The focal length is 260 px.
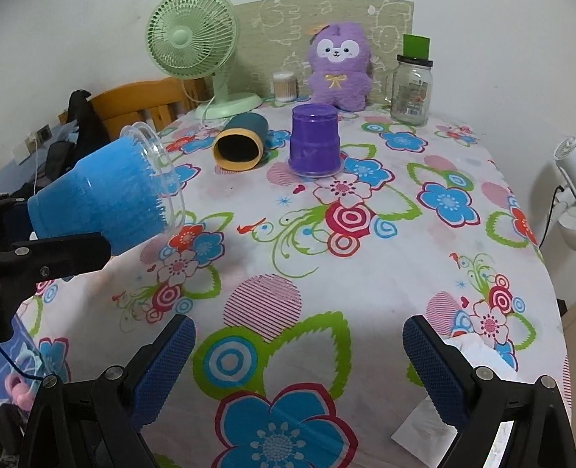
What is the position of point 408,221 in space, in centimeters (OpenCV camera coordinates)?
(12.1, -1.3, 24.1)

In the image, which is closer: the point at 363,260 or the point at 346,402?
the point at 346,402

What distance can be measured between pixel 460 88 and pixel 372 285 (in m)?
0.585

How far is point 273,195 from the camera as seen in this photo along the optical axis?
0.291 metres

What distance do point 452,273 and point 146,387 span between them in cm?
22.6

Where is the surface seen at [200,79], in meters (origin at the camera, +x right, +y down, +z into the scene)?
(-0.257, -0.452, 0.632)

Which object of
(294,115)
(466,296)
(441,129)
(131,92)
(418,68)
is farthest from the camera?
(131,92)

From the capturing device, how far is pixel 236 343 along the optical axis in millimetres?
167

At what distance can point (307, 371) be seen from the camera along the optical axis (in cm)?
14.9

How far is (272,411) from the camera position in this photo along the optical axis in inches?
5.14

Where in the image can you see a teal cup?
(241, 141)

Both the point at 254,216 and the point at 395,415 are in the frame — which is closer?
the point at 395,415

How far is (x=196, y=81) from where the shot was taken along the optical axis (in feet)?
2.042

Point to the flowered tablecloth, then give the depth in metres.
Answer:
(343, 285), 0.195 metres

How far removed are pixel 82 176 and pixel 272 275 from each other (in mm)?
157

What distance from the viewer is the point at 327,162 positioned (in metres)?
0.293

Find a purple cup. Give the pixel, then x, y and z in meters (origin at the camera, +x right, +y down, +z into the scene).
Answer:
[315,141], at (0.031, -0.104, 0.279)

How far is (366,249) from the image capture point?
0.723 feet

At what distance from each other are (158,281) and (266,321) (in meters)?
0.109

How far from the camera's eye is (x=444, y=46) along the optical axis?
0.399 m
